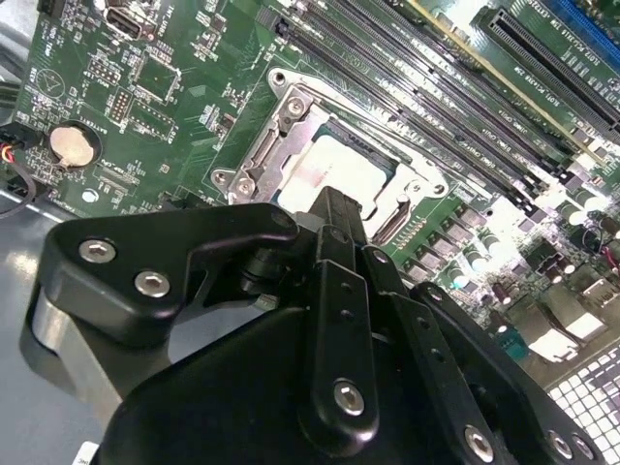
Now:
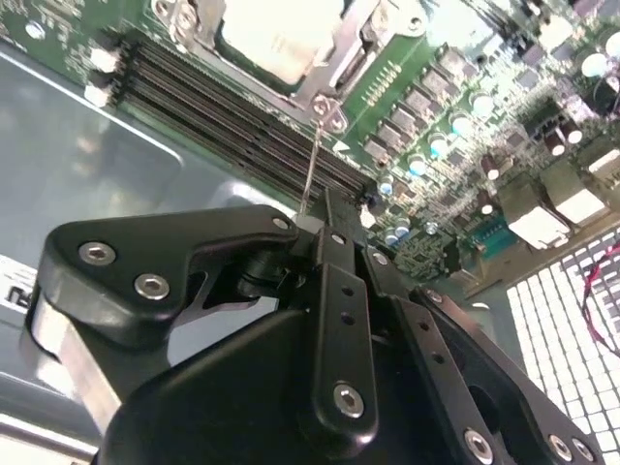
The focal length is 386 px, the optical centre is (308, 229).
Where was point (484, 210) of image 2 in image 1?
[500, 330]
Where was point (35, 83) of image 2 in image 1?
hidden
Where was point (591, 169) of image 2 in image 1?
[584, 292]
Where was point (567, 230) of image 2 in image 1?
[575, 344]
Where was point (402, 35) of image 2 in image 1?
[429, 197]
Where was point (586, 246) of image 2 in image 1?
[596, 360]
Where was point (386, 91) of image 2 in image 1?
[413, 237]
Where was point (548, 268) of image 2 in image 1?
[567, 381]
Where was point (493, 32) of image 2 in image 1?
[499, 194]
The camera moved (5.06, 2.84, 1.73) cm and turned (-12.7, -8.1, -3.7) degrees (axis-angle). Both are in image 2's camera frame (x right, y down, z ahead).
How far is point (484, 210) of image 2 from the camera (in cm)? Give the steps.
Match in image 1: (500, 330)
Lens distortion: small
Corrected for the turn = (500, 330) rotated by (12.7, 8.1, 3.7) degrees = (560, 261)
Disparity in x = 560 - 484 = 76 px
Pixels from centre = 560 - 308 = 252 px
Depth = (focal length * move right - pixels from centre * move ahead) / disparity = (386 * 5.06 - 252 * 1.73) / 76 = (1953.16 - 435.96) / 76 = 1517.2 / 76 = 20.0 cm
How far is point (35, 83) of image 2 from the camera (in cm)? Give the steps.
Match in image 1: hidden, so can't triangulate
Depth by eye: about 19.0 cm
